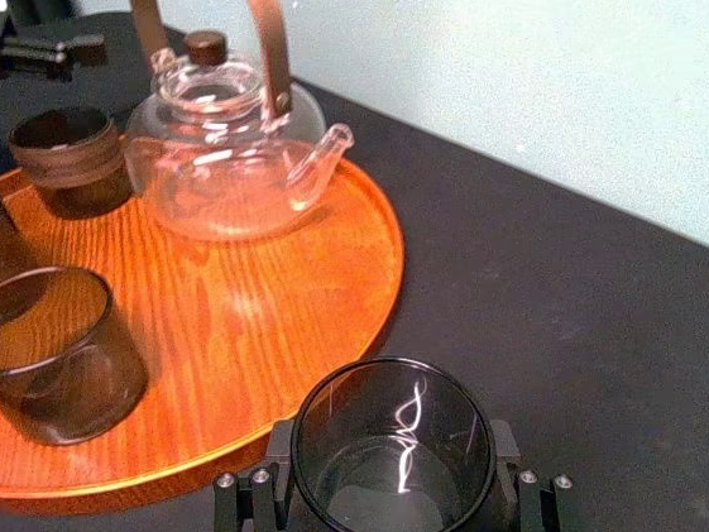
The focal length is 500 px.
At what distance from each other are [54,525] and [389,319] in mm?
191

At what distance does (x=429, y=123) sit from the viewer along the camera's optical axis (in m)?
0.500

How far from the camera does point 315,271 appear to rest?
335 mm

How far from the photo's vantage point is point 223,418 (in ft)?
0.826

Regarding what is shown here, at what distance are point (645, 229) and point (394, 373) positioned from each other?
11.06 inches

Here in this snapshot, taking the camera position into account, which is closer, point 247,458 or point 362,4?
point 247,458

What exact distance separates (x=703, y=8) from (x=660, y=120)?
0.072 metres

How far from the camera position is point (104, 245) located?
36.1 centimetres

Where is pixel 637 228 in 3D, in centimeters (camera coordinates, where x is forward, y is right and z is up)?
(36.8, 21.4, 2.9)

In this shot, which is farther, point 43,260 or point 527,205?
point 527,205

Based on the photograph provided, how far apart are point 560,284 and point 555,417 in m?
0.105

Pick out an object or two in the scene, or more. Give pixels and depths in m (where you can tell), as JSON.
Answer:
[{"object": "tray", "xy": [258, 295], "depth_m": 0.320}, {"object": "glass", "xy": [393, 447]}]

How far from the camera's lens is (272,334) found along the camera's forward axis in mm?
294

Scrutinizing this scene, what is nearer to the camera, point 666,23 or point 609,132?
point 666,23

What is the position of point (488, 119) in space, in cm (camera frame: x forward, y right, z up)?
(45.0, 12.1, 13.2)

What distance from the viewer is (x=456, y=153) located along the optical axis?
45.8cm

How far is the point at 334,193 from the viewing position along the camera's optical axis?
1.322ft

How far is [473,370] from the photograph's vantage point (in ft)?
0.895
